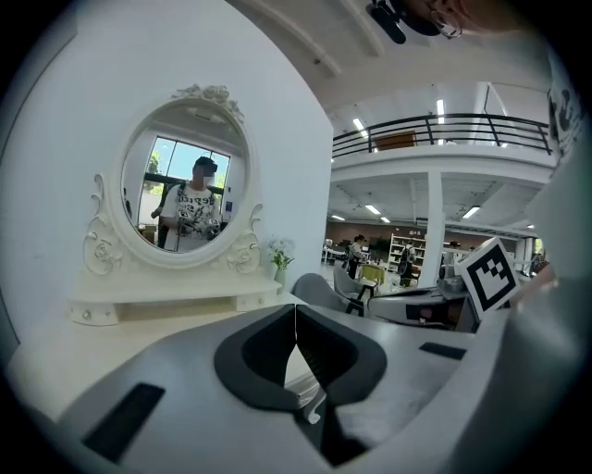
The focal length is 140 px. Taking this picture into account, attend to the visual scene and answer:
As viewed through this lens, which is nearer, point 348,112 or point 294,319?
point 294,319

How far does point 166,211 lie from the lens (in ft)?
1.18

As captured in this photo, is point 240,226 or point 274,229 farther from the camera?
point 274,229

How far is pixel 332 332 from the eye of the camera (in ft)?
0.22

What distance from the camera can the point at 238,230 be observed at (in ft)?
1.69

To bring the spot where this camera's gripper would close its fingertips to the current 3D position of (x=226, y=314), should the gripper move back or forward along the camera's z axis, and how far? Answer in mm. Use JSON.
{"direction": "forward", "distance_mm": 326}

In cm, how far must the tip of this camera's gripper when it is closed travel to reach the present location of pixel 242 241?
48.1

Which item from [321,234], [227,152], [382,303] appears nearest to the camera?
[382,303]

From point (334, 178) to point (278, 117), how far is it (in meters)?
2.54

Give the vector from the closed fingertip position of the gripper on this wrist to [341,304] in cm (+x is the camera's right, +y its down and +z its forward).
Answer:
(35.1, 47.6, 89.6)

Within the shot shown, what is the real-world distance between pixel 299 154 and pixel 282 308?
32.05 inches

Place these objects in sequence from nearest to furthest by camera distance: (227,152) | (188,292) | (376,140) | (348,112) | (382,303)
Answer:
(382,303)
(188,292)
(227,152)
(376,140)
(348,112)

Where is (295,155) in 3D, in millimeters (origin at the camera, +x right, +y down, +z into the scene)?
(-2, -447, 703)

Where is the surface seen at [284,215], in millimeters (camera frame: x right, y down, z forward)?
(-59, -110, 711)

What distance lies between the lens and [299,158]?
2.391 feet

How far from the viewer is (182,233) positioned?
15.97 inches

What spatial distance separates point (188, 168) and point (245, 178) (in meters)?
0.22

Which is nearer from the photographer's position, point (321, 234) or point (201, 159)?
point (201, 159)

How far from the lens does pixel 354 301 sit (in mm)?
1001

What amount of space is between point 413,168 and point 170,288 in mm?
3110

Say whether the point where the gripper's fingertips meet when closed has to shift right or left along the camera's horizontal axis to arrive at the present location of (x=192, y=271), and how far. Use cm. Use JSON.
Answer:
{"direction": "left", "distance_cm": 36.7}

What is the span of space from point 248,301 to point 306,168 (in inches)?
29.60

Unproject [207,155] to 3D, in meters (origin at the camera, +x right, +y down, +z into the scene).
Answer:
(-0.326, -0.302, 0.424)

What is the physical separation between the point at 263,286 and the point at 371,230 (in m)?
4.74

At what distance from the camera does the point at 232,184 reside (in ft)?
1.67

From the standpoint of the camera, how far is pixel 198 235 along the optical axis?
17.40 inches

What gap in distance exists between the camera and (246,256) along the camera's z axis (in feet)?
1.83
